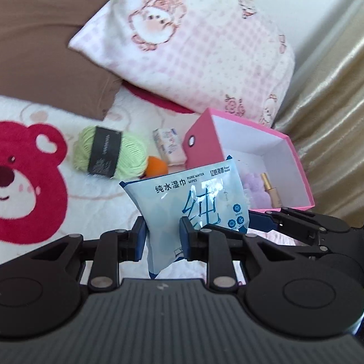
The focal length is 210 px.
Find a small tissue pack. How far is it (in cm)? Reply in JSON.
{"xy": [169, 145], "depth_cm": 41.0}
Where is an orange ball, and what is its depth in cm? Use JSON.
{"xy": [157, 166], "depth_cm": 35.9}
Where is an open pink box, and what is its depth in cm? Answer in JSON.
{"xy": [202, 142], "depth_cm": 37.9}
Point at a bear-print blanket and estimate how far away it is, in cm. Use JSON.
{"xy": [5, 182], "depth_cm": 25.5}
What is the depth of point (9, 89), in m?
0.302
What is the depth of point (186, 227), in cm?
12.1
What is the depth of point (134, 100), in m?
0.452
